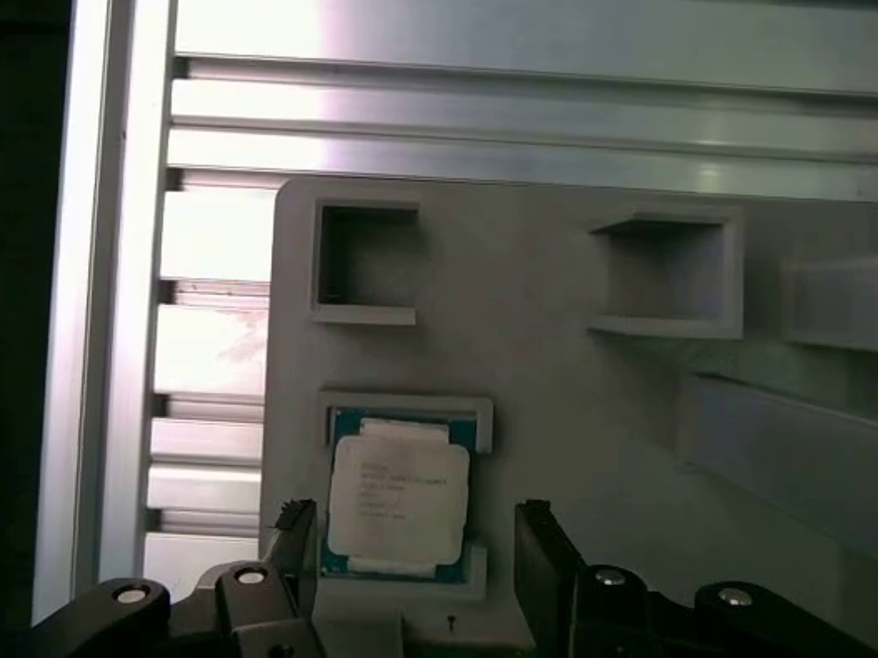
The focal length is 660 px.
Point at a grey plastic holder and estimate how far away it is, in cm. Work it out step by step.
Position in the image: (850, 304)
Endpoints: (847, 259), (847, 347)
Size in the image = 347 - 259 = 88 px
True size ≈ 2.7 cm
Distance = focal length · true size / size in the image = 660 · 2.7 / 88 = 20.3 cm
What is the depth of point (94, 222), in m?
0.232
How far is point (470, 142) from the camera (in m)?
0.235
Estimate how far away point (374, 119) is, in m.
0.235
